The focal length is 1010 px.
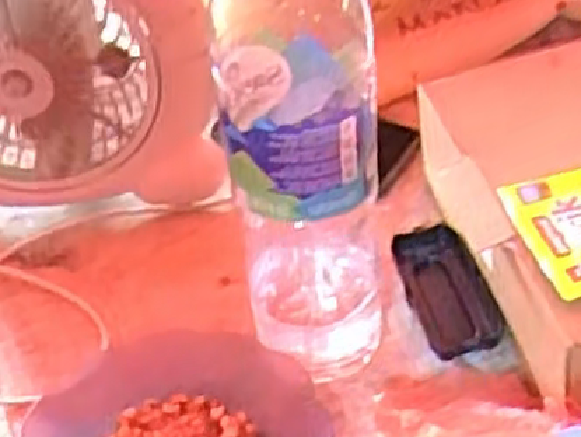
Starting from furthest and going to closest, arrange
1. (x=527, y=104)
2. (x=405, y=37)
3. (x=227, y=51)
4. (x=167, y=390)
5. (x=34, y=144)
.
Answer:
(x=405, y=37) > (x=34, y=144) > (x=527, y=104) > (x=167, y=390) > (x=227, y=51)

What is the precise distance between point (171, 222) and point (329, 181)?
0.278 m

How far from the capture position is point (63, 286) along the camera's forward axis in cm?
75.7

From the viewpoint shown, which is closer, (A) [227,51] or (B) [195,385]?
(A) [227,51]

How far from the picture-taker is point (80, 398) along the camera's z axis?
2.190 feet

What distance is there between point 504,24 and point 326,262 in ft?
1.173

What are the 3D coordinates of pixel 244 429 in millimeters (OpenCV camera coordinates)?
(-29, 134, 639)

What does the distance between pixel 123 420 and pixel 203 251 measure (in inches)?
6.68

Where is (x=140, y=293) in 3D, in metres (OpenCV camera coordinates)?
(-0.109, 0.055, 0.749)

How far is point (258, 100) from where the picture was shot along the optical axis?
1.993 feet

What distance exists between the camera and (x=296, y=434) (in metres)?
0.650

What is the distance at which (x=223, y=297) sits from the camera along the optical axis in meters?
0.744

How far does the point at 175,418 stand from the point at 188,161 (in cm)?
22.3

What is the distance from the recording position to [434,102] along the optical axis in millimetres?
736

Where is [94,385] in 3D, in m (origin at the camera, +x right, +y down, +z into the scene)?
(-0.128, 0.110, 0.670)

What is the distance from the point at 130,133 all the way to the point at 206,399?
0.232 meters

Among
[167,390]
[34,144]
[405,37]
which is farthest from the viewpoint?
[405,37]

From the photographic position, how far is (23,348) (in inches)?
28.72

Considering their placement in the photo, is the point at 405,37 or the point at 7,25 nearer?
the point at 7,25

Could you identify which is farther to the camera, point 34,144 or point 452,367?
point 34,144

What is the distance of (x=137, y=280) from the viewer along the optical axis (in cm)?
76.9

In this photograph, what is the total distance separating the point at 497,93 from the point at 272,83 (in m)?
0.208

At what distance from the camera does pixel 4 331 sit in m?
0.736
